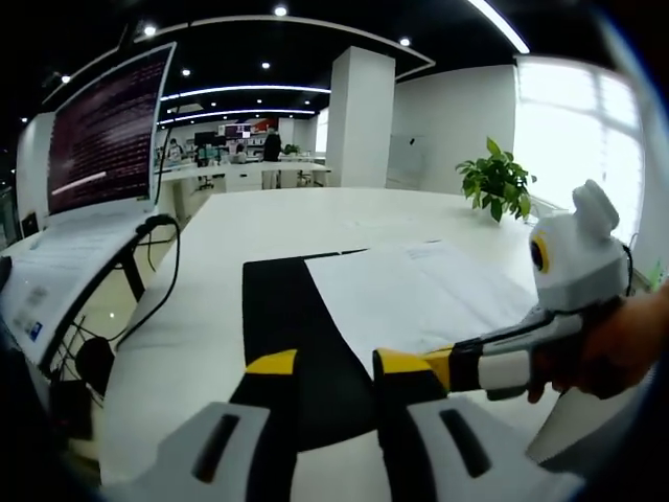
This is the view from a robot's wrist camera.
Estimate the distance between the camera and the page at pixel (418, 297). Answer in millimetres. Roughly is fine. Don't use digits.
Three hundred five millimetres
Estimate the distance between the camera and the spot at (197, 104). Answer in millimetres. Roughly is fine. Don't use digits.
Three thousand eight hundred millimetres
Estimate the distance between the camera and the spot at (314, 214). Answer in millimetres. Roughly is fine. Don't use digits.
Six hundred sixty-six millimetres
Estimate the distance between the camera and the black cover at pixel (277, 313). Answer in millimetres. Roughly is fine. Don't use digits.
Two hundred sixty-eight millimetres
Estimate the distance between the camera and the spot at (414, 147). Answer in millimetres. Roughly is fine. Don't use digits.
Three thousand seventy-five millimetres
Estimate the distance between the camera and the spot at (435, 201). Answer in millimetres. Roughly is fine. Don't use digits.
One thousand ninety millimetres
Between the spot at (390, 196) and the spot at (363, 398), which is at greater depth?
The spot at (390, 196)
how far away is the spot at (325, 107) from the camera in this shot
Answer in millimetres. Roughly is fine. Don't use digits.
Five thousand three hundred seventy-nine millimetres
